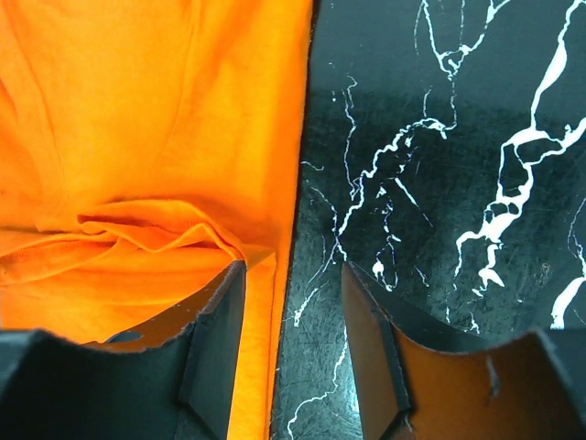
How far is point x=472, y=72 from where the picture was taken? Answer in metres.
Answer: Point x=472, y=72 sits 0.176 metres from the camera.
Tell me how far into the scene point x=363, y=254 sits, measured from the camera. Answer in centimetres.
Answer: From the viewpoint of this photo, point x=363, y=254 is 20.0 centimetres away.
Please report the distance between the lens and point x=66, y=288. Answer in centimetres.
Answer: The range from the camera to point x=66, y=288 is 22.5 centimetres.
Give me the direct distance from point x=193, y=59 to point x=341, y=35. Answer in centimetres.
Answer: Point x=341, y=35 lies at a distance from point x=193, y=59 of about 8.3 centimetres.
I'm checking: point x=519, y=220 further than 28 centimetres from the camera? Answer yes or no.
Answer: no
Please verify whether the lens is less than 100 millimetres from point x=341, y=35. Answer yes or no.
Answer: no
